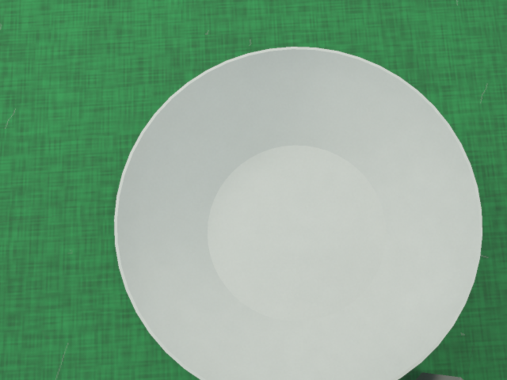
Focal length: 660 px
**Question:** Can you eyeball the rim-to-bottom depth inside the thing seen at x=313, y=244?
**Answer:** About 4.8 cm

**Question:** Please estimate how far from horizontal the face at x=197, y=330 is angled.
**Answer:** About 46 deg

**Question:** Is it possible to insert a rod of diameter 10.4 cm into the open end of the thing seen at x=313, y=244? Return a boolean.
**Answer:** True

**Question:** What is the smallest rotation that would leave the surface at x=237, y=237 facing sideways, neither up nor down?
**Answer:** About 90 deg

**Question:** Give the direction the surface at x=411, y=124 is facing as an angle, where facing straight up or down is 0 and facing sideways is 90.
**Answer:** About 48 deg

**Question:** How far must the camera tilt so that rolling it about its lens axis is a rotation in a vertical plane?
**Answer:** About 76 deg

